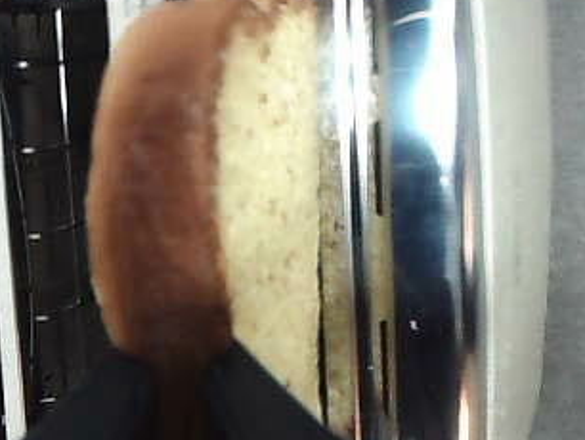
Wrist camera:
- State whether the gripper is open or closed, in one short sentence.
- The gripper's two dark fingers are apart, so it is open.
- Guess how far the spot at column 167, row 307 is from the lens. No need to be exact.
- approximately 11 cm
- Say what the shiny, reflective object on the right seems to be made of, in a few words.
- Polished metal
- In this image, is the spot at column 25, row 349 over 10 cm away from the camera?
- yes
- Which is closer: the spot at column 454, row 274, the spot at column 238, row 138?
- the spot at column 238, row 138
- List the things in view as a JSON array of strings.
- ["piece of bread", "shiny metal appliance", "dark wire grid", "black gripper fingers", "pale grey surface"]
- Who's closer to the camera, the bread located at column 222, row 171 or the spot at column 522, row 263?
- the bread located at column 222, row 171
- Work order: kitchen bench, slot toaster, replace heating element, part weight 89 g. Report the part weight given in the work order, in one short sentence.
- The part weight is 89 g.
